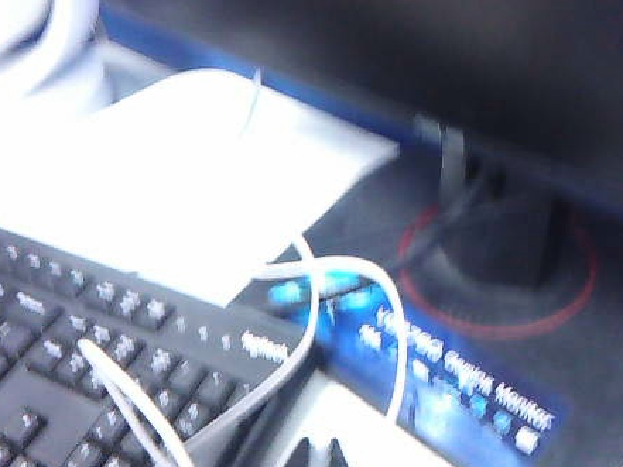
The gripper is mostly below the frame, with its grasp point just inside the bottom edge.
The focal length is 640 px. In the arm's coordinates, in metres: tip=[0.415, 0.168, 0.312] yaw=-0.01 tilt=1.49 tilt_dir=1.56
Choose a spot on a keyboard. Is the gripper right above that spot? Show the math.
Keyboard: at (26, 442)
Spot straight below the gripper: below the image
Error right in the image ≈ -0.178 m
Error up in the image ≈ 0.127 m
Image right, in the arm's axes = (cos(yaw), sin(yaw)) = (cos(-0.01), sin(-0.01)) = (1.000, -0.010)
Image up, in the arm's axes = (-sin(yaw), cos(yaw)) = (0.010, 1.000)
Move = error right × image right + error up × image up = -0.178 × (1.000, -0.010) + 0.127 × (0.010, 1.000) = (-0.177, 0.129) m
Target = tip + move = (0.415, 0.168) + (-0.177, 0.129) = (0.238, 0.297) m
Length of the move = √((-0.177)² + 0.129²) = 0.219 m
Lined up (within 0.02 m)? 0.219 ≥ 0.02, so no
